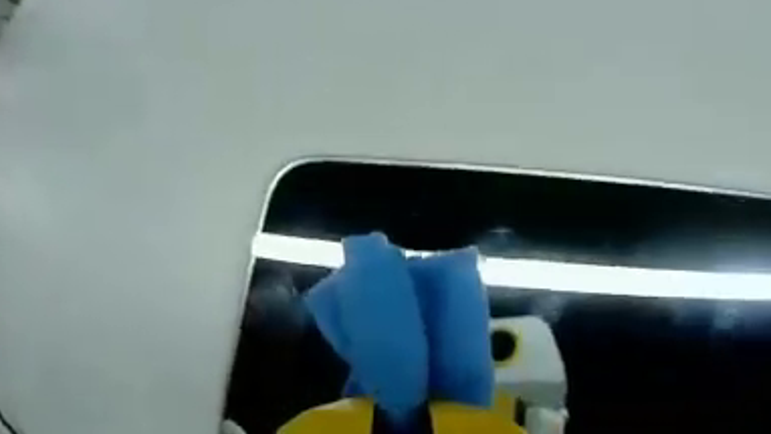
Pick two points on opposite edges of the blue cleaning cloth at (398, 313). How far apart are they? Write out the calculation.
Physical size ≈ 4.8 cm
Endpoints: (383, 236), (417, 409)
Size in the image = sqrt((417 - 383)^2 + (409 - 236)^2) = 176 px
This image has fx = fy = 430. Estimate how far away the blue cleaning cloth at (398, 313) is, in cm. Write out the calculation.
Distance = focal length * physical size / size in the image = 430 * 4.8 / 176 = 11.7 cm
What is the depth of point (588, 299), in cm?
12.1
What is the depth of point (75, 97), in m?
0.25
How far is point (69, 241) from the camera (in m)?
0.20
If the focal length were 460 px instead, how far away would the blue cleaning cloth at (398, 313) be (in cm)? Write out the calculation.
Distance = focal length * physical size / size in the image = 460 * 4.8 / 176 = 12.5 cm
